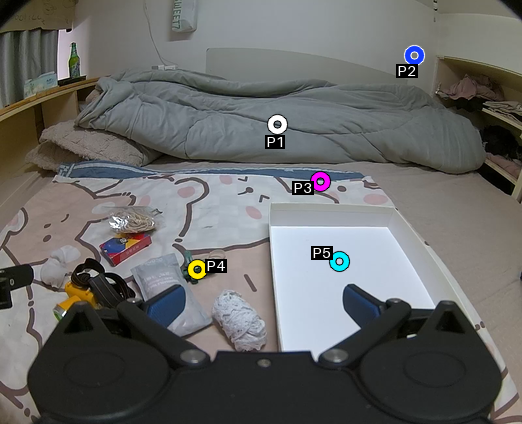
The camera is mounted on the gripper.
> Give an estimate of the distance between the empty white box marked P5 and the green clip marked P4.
233 millimetres
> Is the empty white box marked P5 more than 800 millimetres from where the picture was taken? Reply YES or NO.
NO
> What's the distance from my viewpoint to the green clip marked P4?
341 millimetres
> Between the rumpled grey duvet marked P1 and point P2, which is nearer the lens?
the rumpled grey duvet marked P1
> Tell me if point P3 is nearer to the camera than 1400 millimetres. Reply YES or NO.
YES
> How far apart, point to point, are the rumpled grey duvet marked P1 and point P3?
285 millimetres
